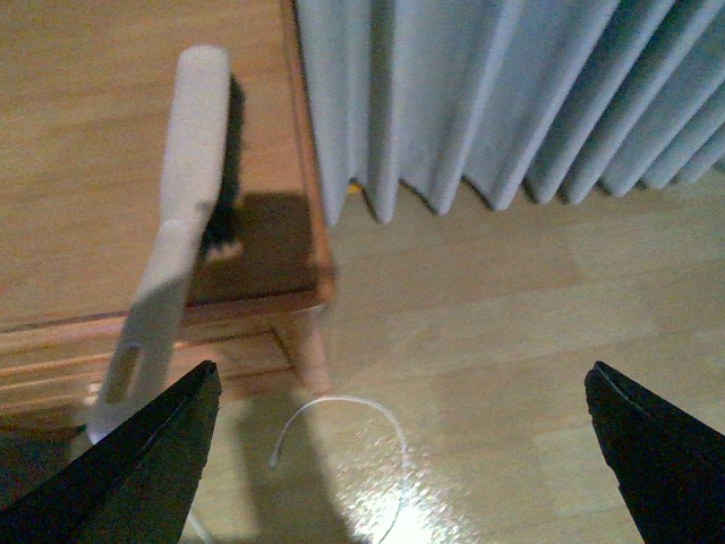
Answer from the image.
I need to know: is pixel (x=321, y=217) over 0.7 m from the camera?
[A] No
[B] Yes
[A] No
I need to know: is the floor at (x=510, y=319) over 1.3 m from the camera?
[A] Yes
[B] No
[B] No
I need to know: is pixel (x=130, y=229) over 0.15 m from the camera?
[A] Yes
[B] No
[A] Yes
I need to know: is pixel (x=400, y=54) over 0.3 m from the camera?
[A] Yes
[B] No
[A] Yes
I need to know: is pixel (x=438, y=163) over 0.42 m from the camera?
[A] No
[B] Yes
[B] Yes
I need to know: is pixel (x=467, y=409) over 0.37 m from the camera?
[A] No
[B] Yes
[B] Yes
